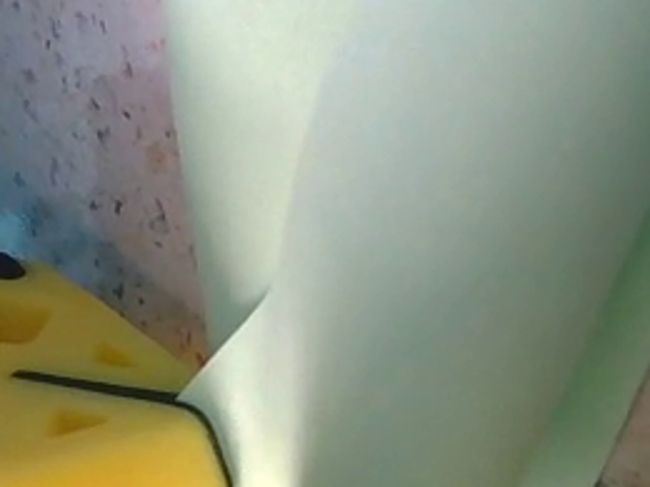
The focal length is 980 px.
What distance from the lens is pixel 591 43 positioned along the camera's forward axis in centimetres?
6.8

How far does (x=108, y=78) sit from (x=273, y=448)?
52 millimetres

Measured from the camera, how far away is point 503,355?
0.083 metres

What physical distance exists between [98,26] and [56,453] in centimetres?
5.3

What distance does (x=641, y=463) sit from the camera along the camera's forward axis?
0.262ft

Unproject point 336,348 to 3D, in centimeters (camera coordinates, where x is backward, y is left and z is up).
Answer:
(-9.7, -0.1, -1.0)

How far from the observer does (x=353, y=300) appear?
0.307ft

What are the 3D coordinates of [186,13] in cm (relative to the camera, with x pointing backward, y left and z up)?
(-10.6, 1.5, 2.5)

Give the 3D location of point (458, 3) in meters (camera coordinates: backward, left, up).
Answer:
(-0.076, -0.011, 0.019)

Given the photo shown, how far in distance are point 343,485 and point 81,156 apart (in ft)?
0.210

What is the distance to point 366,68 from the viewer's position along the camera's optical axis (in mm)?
86

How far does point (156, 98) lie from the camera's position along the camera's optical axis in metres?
0.119

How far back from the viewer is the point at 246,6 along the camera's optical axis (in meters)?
0.098

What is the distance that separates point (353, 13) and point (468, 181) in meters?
0.019

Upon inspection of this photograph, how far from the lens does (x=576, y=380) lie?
8.2cm

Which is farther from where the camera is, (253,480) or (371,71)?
(253,480)

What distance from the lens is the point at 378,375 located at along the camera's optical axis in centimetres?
9.3

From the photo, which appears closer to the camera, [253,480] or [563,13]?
[563,13]

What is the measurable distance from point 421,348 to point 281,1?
0.116 ft
